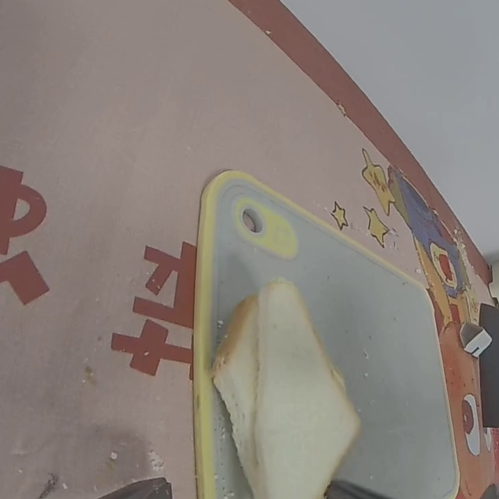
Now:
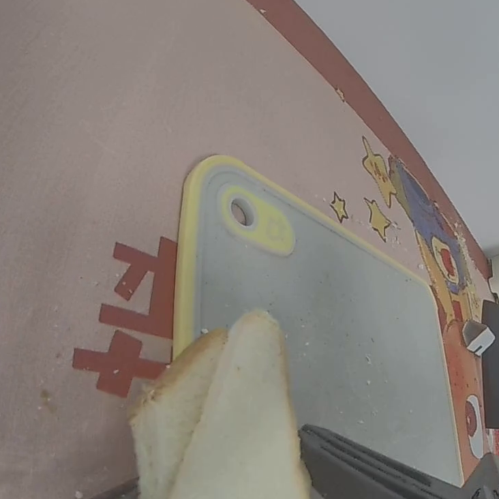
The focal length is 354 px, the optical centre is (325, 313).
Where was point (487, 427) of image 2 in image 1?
[485, 425]
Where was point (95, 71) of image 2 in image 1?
[123, 96]
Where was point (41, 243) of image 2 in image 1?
[84, 245]
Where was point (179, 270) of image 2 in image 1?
[199, 270]
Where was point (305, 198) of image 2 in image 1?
[308, 207]
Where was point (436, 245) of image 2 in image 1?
[434, 250]
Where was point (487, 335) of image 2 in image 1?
[484, 337]
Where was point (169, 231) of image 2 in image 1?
[190, 237]
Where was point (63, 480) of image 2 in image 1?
[101, 443]
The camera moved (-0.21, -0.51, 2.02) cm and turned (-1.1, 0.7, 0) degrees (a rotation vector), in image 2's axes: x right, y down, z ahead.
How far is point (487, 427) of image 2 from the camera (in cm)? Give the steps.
Match in image 1: (485, 425)
Lens distortion: too large to triangulate
Depth ≈ 40.7 cm
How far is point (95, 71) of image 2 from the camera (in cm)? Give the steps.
Match in image 1: (123, 96)
Lens distortion: too large to triangulate
Depth ≈ 10.4 cm
